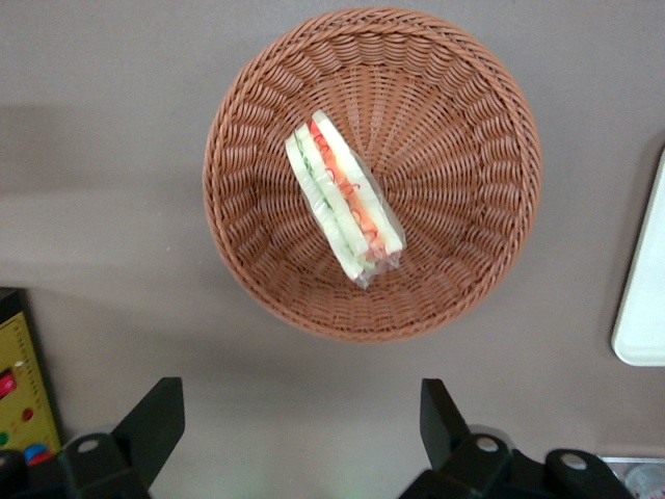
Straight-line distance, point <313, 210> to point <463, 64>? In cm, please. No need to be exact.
Approx. 16cm

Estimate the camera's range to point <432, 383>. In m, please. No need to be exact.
Approx. 0.14m

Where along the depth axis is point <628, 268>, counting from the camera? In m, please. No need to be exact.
Approx. 0.43m

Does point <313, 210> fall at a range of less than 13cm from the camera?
No

